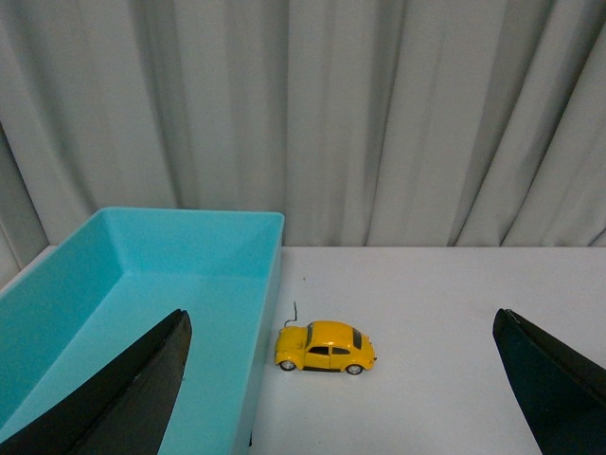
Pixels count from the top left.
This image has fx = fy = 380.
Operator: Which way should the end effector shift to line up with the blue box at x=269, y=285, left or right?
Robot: Easy: left.
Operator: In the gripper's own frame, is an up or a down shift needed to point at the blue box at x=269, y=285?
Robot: It's down in the gripper's frame.
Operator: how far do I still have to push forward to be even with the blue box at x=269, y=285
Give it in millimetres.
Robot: Estimated 226 mm.
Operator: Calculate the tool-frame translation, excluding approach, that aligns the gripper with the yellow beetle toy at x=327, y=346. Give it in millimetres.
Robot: You'd move 16 mm right and 219 mm down.
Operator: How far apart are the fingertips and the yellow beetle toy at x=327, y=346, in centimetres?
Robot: About 29 cm straight-line.
